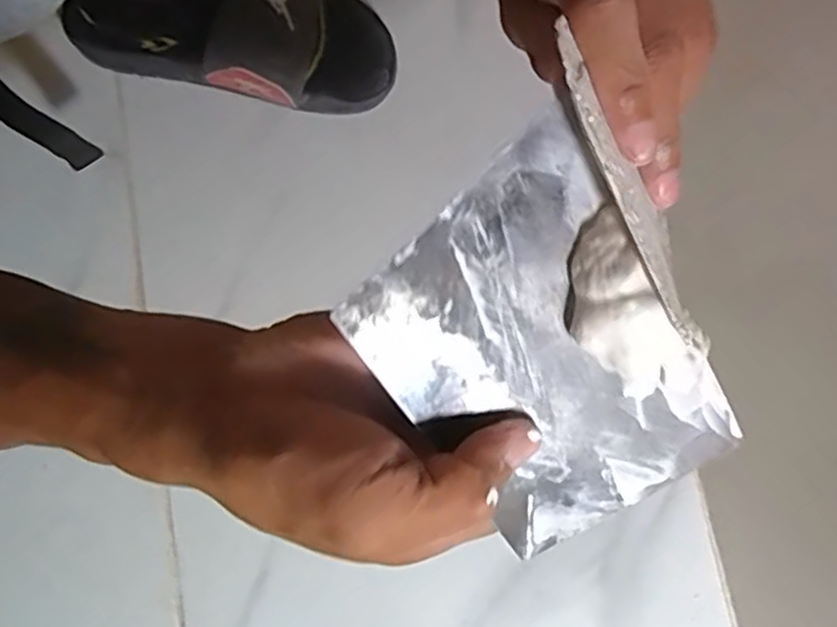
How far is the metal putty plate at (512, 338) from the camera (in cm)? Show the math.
Opposite edges: (458, 194), (635, 503)
Actual size ~ 11.6 cm
Apparent size = sqrt((635 - 458)**2 + (503 - 194)**2) = 356 px
Focal length ~ 720 px
Depth = focal length * actual size / apparent size = 720 * 11.6 / 356 = 23.5 cm
